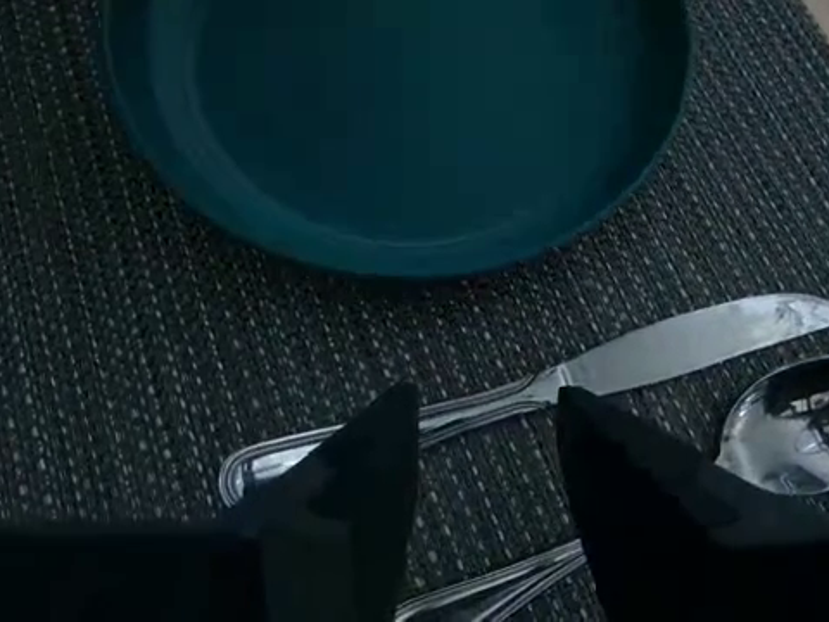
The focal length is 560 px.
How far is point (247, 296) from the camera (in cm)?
19.8
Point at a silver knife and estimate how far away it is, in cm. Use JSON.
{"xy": [724, 330], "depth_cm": 19.8}
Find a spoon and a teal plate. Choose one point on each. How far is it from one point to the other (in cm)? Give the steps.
Spoon: at (819, 422), depth ≈ 17.2 cm
Teal plate: at (401, 137), depth ≈ 21.0 cm
Difference in the image plane ≈ 16.5 cm
Depth difference = 21.0 - 17.2 = 3.8 cm
Straight-line distance = √(difference in the image plane² + depth difference²) = √(16.5² + 3.8²) = 16.9 cm
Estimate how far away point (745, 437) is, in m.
0.176
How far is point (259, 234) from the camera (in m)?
0.180
